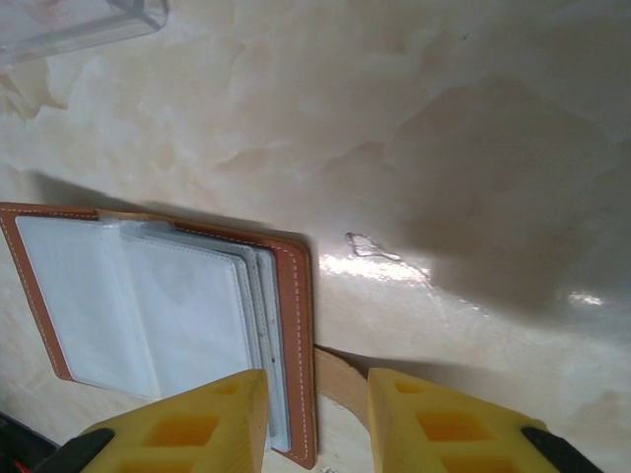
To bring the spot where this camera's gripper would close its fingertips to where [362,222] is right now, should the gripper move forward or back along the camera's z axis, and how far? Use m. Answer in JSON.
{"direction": "forward", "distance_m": 0.021}

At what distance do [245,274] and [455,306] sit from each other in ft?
0.217

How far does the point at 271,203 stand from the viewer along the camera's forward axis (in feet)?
0.416

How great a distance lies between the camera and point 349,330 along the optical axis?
13.2cm

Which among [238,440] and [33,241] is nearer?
[238,440]

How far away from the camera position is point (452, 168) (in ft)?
0.316

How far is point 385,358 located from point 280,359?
0.039 meters

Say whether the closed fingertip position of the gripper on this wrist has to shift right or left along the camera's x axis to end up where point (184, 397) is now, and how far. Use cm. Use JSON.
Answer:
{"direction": "left", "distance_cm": 2.6}

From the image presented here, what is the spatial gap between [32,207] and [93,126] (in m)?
0.053

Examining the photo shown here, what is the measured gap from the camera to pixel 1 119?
18.4cm

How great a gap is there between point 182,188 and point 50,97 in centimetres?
7.5

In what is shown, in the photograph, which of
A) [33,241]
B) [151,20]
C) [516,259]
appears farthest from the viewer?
[33,241]

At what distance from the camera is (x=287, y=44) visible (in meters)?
0.104

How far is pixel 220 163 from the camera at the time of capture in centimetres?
13.1

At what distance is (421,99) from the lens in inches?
3.68

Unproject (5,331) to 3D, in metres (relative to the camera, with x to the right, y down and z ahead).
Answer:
(-0.237, 0.069, 0.293)

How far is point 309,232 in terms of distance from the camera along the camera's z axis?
12.4 cm

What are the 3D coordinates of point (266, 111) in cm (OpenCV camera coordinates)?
(-1.5, -3.8, 11.5)

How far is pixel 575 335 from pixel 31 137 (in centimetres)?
22.6

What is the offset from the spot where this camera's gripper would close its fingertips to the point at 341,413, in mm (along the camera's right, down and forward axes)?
(9, 32, 56)

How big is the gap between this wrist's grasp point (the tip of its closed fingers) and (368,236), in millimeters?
45

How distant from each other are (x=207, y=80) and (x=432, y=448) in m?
0.115

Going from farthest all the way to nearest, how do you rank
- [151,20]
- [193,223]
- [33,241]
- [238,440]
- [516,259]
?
[33,241], [193,223], [151,20], [516,259], [238,440]

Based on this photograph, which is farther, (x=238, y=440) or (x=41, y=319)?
(x=41, y=319)

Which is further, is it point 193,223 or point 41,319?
point 41,319

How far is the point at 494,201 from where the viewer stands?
95 millimetres

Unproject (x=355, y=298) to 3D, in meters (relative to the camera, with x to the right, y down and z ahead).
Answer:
(0.013, 0.019, 0.126)
